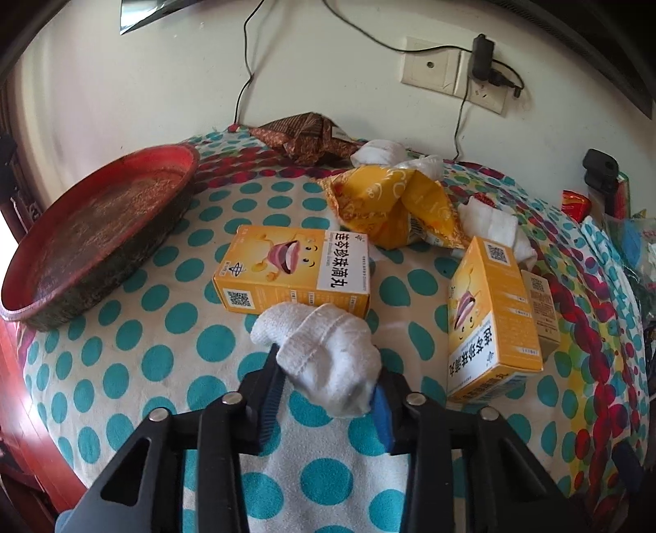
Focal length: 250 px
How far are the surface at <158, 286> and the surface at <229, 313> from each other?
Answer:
Measured in 3D, the distance from the surface at <158, 286> to the surface at <229, 313> is 68 mm.
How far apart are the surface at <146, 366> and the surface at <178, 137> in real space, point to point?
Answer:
The segment joining the surface at <146, 366> and the surface at <178, 137> has a length of 559 mm.
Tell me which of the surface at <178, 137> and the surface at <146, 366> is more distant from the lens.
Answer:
Of the surface at <178, 137> and the surface at <146, 366>, the more remote from the camera is the surface at <178, 137>.
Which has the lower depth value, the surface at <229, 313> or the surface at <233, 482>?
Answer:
Of the surface at <229, 313> and the surface at <233, 482>, the camera is closer to the surface at <233, 482>.
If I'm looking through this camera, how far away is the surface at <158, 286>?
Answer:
The surface at <158, 286> is at a depth of 159 mm.
